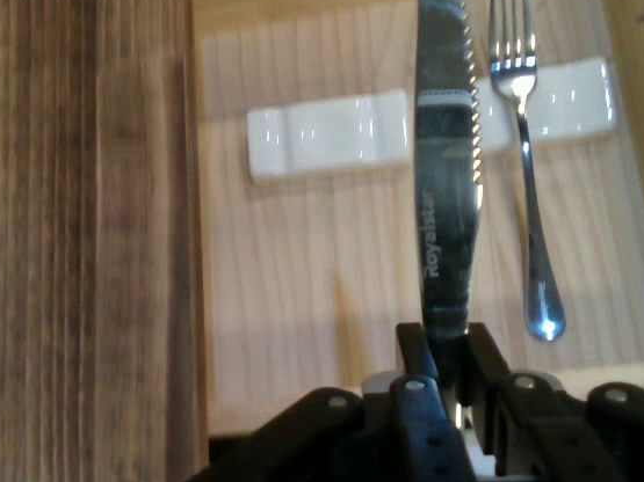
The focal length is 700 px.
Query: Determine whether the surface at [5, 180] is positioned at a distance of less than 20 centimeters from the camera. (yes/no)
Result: no
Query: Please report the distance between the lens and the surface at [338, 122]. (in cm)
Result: 44.5
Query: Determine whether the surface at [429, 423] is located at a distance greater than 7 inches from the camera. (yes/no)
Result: no
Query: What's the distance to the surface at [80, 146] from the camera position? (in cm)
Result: 36.3
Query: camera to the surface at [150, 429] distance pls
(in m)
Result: 0.325
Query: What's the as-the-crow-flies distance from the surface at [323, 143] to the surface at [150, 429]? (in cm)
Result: 20.8
